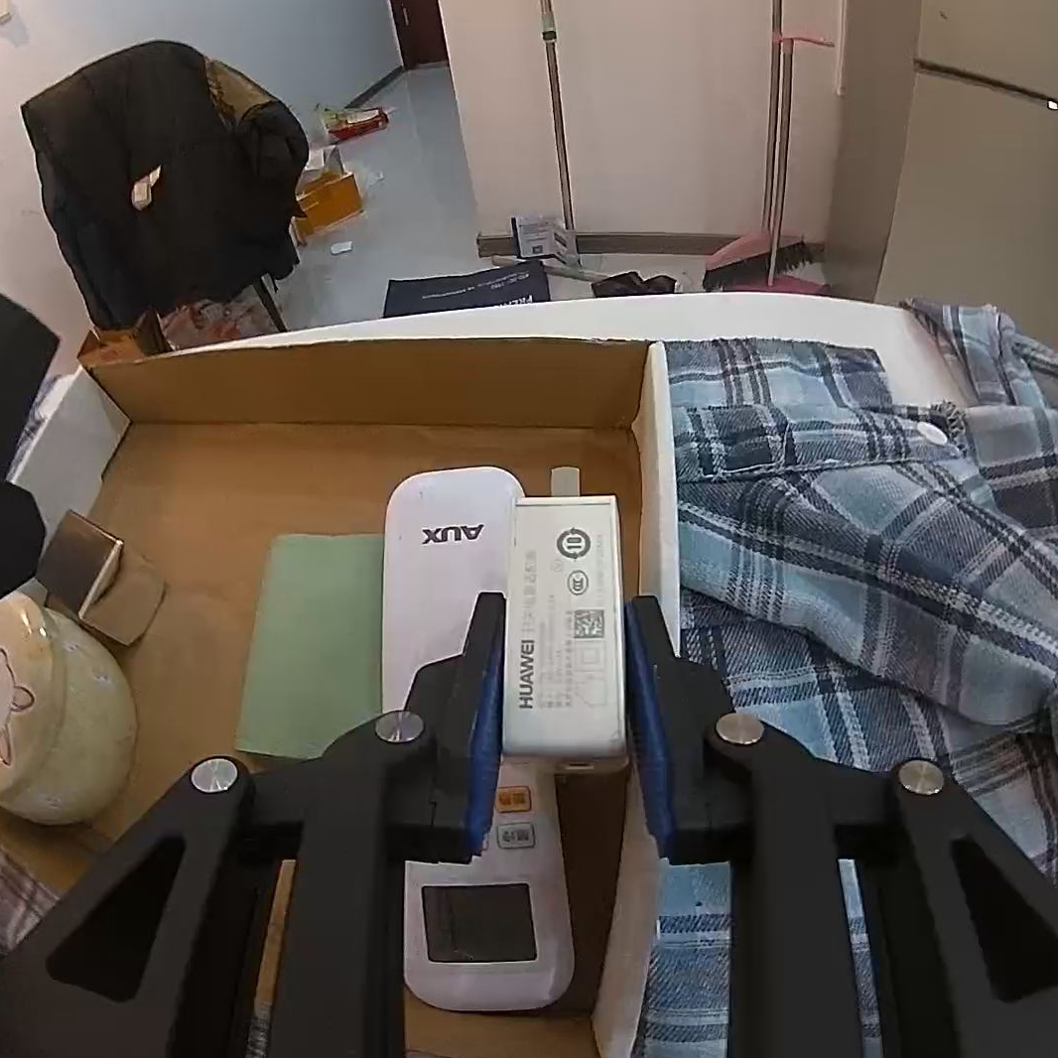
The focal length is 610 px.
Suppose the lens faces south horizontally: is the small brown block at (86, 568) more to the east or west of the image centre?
East
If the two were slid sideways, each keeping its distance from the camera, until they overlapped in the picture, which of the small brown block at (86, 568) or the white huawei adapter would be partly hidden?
The small brown block
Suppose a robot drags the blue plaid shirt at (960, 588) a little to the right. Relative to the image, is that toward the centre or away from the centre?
Away from the centre
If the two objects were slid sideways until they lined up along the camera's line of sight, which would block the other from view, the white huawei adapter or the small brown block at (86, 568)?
The white huawei adapter
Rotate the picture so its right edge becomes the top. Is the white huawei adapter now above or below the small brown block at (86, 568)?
Above
